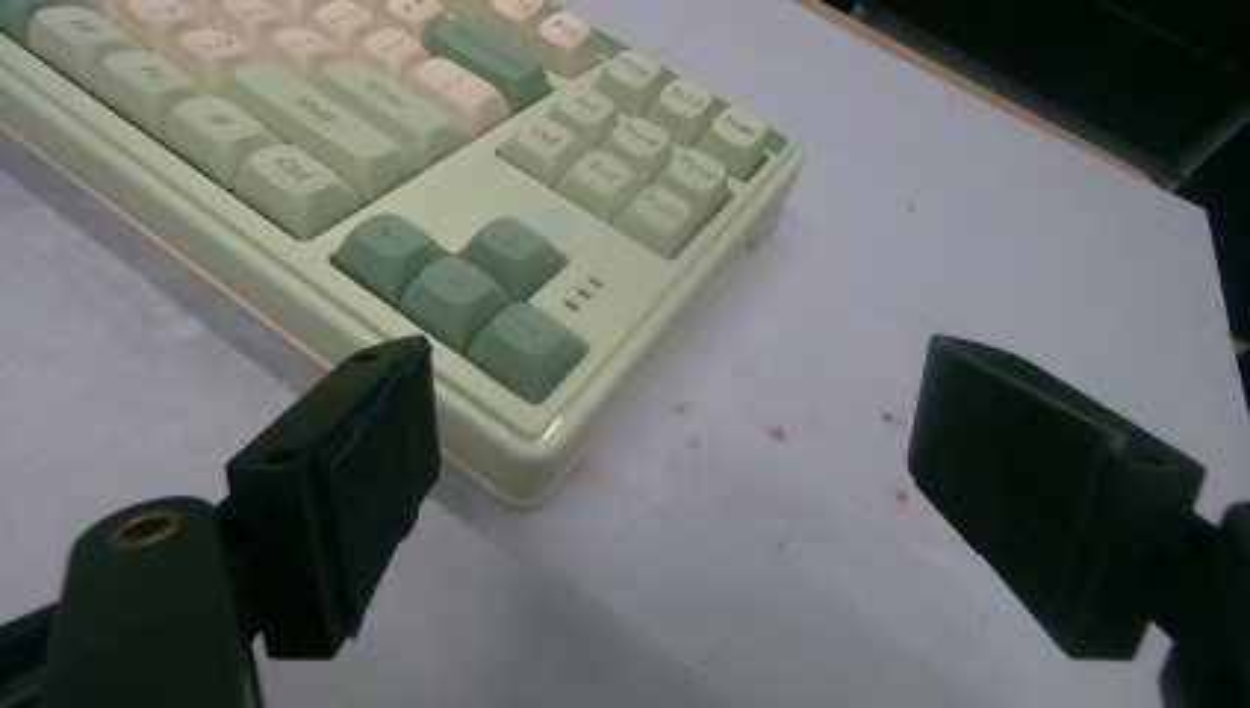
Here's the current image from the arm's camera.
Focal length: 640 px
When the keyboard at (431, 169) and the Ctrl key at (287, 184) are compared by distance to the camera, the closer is the Ctrl key.
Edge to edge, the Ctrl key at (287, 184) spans 2.2 cm.
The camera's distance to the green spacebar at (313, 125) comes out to 15.4 cm.
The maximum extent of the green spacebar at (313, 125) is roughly 5.0 cm.
